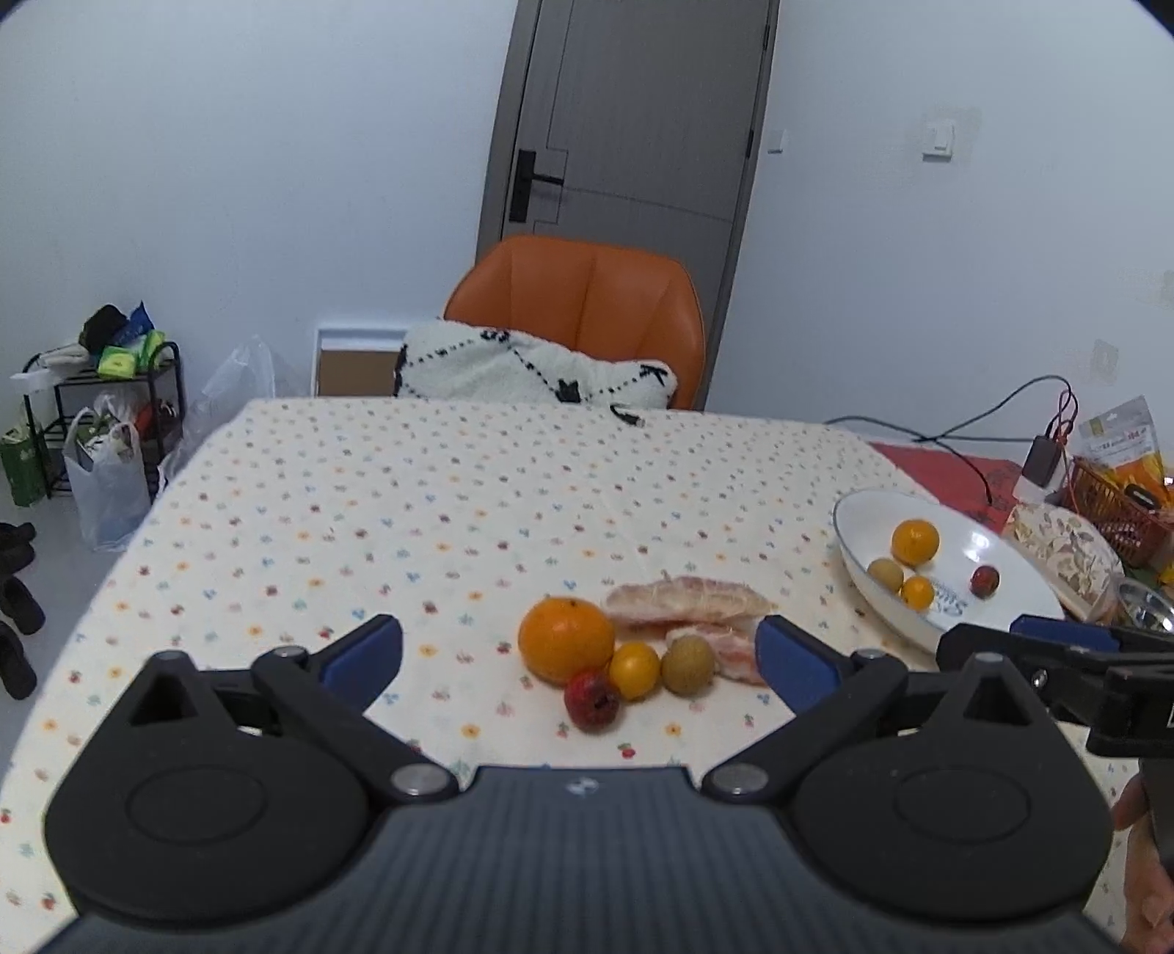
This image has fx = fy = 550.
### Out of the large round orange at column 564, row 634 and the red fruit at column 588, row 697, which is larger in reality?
The large round orange

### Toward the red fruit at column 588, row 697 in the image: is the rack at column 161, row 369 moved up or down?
Down

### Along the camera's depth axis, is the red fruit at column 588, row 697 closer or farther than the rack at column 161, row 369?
Closer

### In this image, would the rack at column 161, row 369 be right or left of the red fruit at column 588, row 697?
Left

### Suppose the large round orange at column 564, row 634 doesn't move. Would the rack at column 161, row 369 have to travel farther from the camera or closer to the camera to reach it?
Closer

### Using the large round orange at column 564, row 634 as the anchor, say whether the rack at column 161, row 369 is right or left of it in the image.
Left

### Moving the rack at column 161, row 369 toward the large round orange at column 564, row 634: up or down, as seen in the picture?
Down

